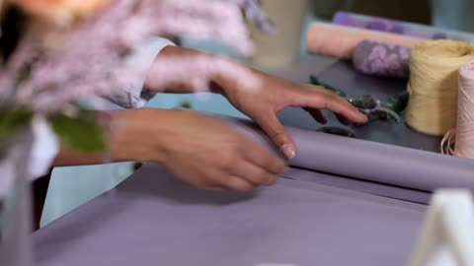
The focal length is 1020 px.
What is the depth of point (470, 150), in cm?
132.4
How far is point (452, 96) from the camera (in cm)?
141.9
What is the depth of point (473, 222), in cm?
87.1
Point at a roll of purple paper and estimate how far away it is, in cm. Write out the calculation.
Location: (381, 59)
Edges: (354, 55), (408, 63)
Span in the image = √((408 − 354)² + (63 − 55)²) = 55 px
True span ≈ 9.0 cm
Distance from the camera = focal length × true span ÷ span in the image = 1020 × 9.0 ÷ 55 = 166.9 cm
